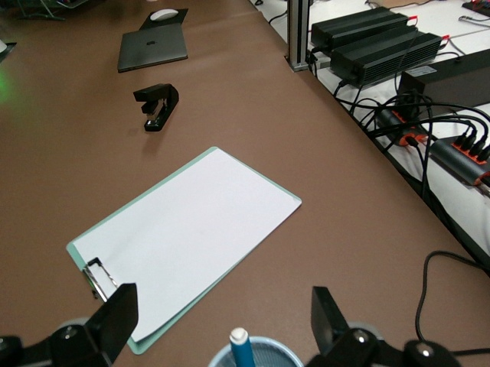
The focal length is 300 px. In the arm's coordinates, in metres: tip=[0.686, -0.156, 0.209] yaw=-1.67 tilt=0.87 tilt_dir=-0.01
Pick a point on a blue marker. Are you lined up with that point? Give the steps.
Blue marker: at (240, 352)
Where the gripper would land if lowered straight down: (243, 334)
Offset right in the picture ≈ -0.003 m
Offset up in the picture ≈ -0.010 m
Picture right, in the arm's axes = (cos(yaw), sin(yaw)) = (cos(-1.67), sin(-1.67)) = (-0.099, -0.995)
Picture up, in the arm's axes = (-sin(yaw), cos(yaw)) = (0.995, -0.099)
Move = offset right * picture right + offset up * picture up = -0.003 * (-0.099, -0.995) + (-0.010) * (0.995, -0.099) = (-0.010, 0.004) m
Target = tip + move = (0.686, -0.156) + (-0.010, 0.004) = (0.676, -0.152) m
Length of the move = sqrt((-0.010)^2 + 0.004^2) = 0.011 m
Lined up (within 0.02 m)? 0.011 < 0.02, so yes
